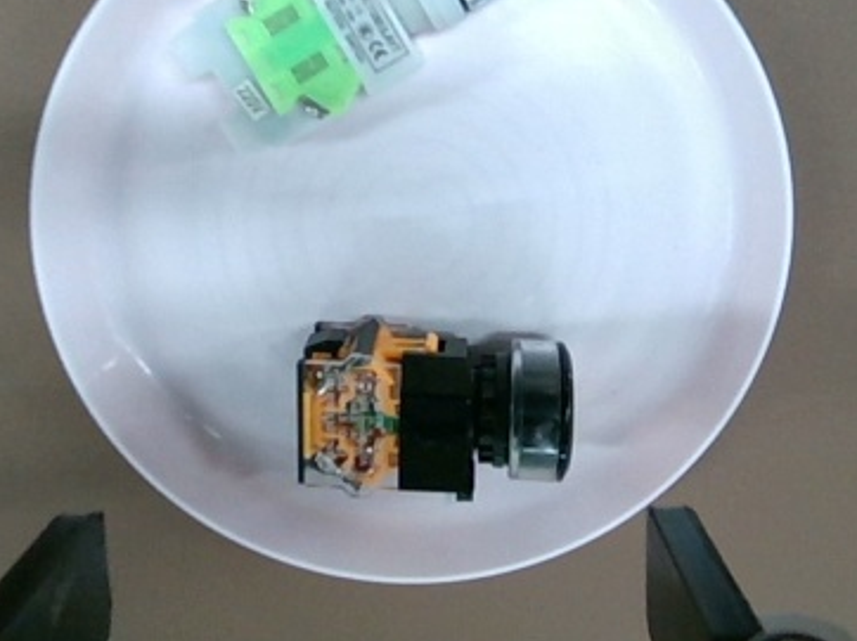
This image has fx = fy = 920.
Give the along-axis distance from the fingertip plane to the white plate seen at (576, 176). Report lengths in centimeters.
8.0cm
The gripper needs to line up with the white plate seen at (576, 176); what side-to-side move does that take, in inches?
Right: 1.9in
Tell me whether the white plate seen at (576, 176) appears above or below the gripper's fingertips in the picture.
Above
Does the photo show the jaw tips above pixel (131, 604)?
Yes
